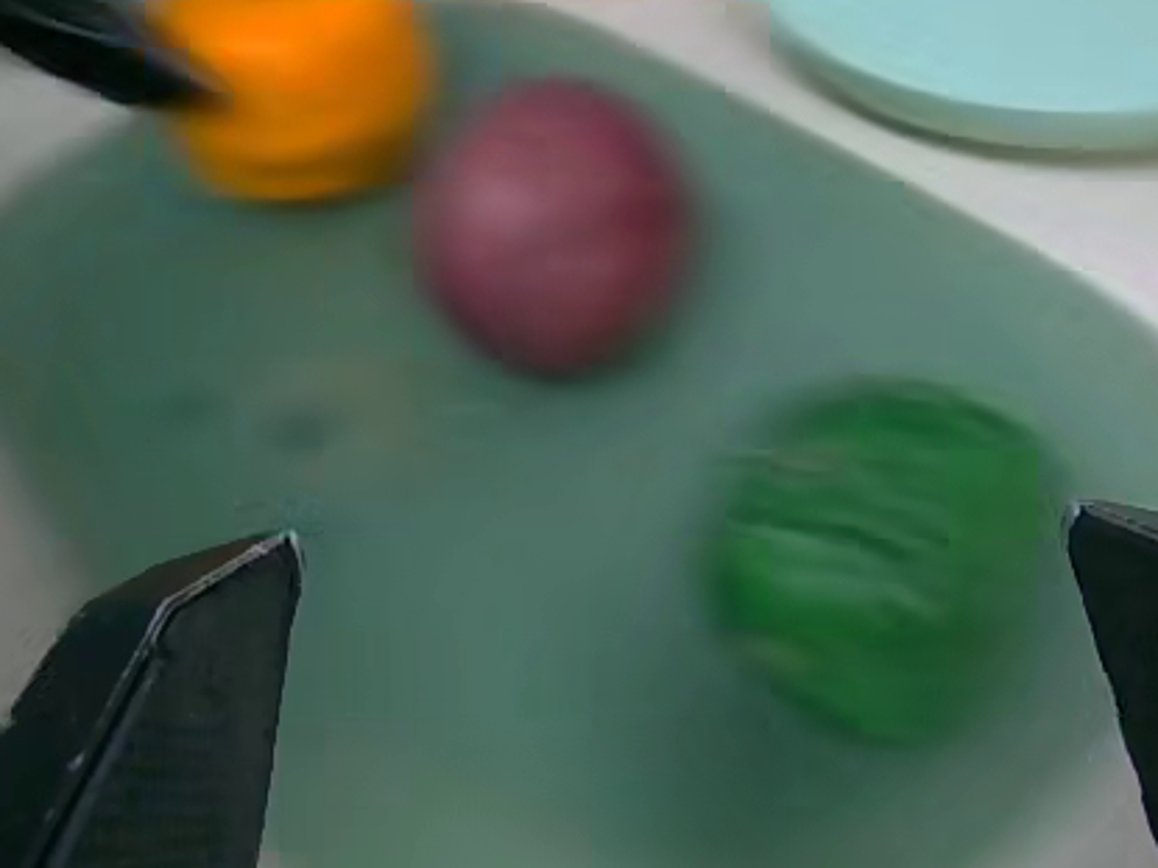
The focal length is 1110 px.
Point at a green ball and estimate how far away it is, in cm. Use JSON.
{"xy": [877, 559], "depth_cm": 16.5}
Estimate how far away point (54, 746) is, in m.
0.063
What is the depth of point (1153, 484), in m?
0.214
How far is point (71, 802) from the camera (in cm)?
6.0
